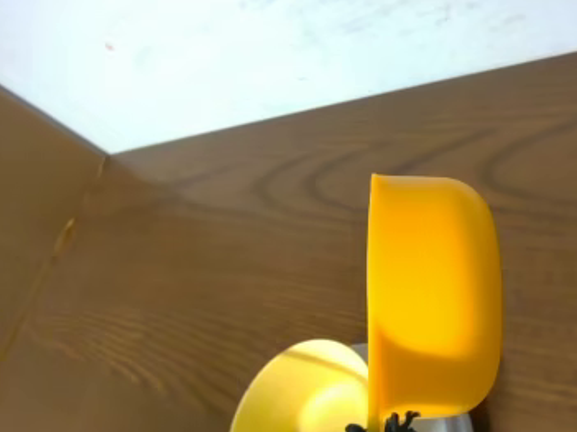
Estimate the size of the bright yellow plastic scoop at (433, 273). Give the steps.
Actual size ≈ 4.9 cm
Edge pixels: (433, 178), (433, 416)
Size in the image = 416 - 178 = 238 px
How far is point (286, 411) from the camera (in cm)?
35.9
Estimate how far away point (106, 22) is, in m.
0.587
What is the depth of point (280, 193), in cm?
58.0
